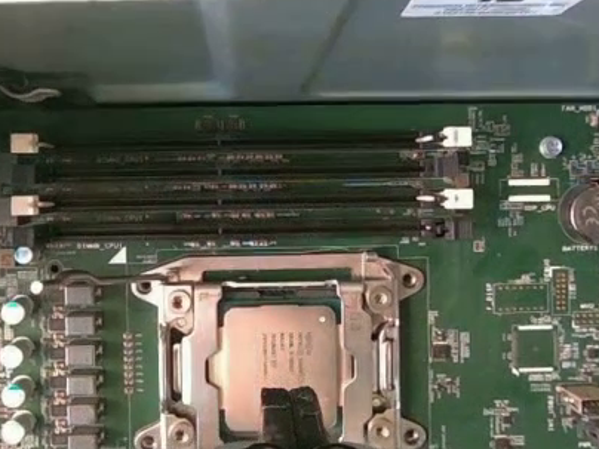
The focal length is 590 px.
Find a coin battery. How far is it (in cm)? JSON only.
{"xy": [590, 212], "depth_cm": 20.3}
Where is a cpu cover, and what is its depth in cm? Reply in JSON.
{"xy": [183, 362], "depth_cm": 20.0}
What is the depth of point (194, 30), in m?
0.13
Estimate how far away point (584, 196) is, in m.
0.20
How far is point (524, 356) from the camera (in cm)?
20.9
